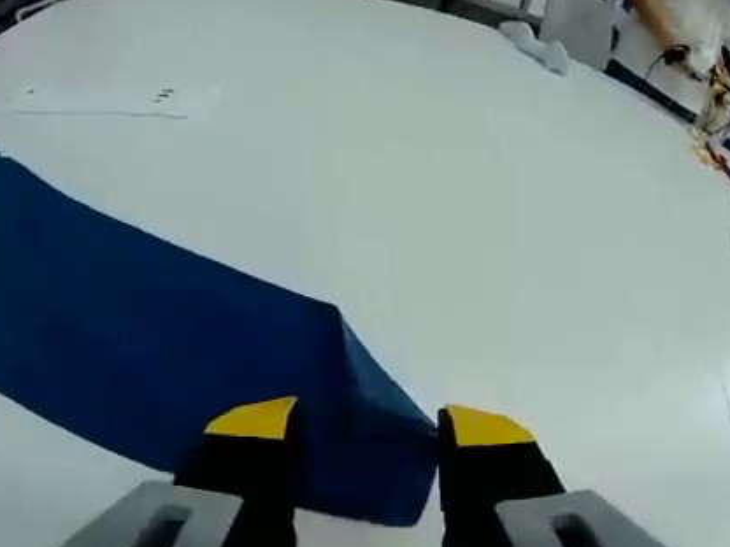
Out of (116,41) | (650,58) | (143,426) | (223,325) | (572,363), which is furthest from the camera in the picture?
(650,58)

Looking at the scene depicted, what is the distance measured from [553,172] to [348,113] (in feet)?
0.628

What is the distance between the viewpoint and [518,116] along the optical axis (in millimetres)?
359

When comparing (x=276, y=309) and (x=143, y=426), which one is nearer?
(x=143, y=426)

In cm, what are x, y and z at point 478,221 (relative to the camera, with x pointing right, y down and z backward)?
(7.4, -3.3, -23.3)

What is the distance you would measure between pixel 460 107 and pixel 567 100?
254 millimetres

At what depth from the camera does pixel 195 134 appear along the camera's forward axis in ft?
0.773

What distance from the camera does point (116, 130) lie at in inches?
8.84

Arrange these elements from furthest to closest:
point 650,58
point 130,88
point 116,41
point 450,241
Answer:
point 650,58
point 116,41
point 130,88
point 450,241

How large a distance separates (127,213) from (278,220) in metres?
0.093

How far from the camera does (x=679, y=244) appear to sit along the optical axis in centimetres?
28.1

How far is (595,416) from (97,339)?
246 mm

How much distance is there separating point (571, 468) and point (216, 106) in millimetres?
342

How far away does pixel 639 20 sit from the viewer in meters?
0.644

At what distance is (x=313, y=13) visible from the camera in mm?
485

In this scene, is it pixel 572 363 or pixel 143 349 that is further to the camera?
pixel 572 363

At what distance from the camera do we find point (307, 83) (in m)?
0.310

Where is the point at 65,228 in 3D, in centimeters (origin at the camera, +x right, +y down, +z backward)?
(-17.1, -2.1, -16.0)

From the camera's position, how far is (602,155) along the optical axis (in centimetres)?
35.5

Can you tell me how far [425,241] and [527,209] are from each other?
9.8cm

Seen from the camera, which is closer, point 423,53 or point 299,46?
point 299,46

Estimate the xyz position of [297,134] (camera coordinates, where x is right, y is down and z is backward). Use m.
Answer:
(-0.050, -0.102, -0.256)

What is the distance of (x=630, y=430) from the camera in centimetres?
15.5
